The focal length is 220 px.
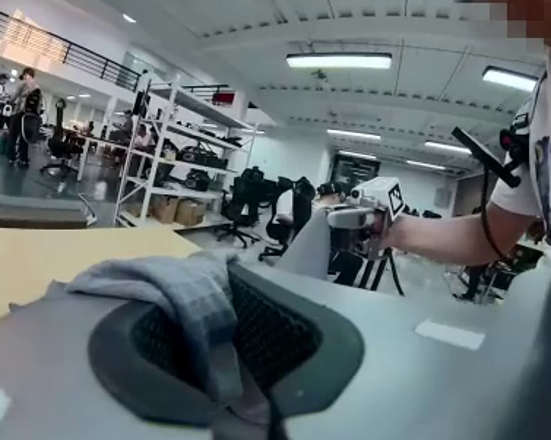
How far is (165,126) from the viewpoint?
78.40 inches

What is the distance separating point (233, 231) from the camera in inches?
141.26

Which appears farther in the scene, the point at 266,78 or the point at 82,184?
the point at 266,78

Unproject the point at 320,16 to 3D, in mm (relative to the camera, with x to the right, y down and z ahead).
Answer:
(625, -2031, 1734)

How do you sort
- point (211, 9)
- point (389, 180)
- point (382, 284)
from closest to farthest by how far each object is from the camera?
point (389, 180) → point (211, 9) → point (382, 284)

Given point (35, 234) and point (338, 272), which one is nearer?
point (35, 234)

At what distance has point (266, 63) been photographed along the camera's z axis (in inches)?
116.07

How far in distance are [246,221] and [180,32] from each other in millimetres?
2906

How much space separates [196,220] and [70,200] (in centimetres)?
167.1

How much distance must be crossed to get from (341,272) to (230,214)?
5.583 ft

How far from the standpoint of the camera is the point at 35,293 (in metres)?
0.31

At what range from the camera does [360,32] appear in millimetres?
1684

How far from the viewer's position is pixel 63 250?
0.49m

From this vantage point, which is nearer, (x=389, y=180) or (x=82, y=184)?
(x=389, y=180)

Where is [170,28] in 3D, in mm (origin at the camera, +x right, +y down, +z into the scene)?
(-1270, -2486, 1938)

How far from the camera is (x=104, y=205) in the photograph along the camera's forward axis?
7.651 ft

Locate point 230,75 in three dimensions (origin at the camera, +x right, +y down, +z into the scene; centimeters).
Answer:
(-69.5, -251.9, 326.1)

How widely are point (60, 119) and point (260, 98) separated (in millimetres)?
3858

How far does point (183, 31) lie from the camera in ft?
6.87

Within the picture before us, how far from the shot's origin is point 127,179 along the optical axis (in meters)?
2.32

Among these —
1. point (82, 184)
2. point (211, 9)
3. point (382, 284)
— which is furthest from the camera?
point (382, 284)

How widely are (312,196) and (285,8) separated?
1953 millimetres

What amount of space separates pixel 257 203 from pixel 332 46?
7.711 feet
